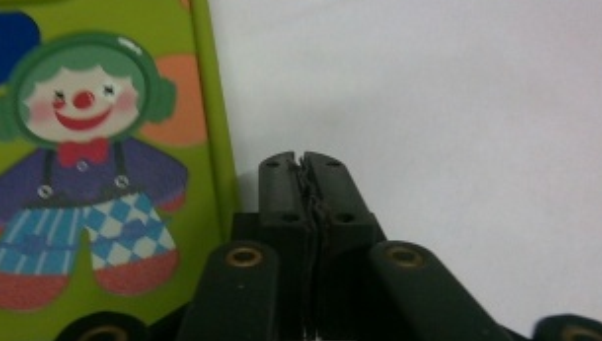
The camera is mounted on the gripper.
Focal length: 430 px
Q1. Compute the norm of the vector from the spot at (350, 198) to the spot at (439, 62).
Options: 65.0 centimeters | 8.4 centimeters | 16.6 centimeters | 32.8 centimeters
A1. 8.4 centimeters

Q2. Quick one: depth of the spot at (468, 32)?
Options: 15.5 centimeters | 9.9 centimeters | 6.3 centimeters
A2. 15.5 centimeters

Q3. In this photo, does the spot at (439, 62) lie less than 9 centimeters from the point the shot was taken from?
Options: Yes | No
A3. No

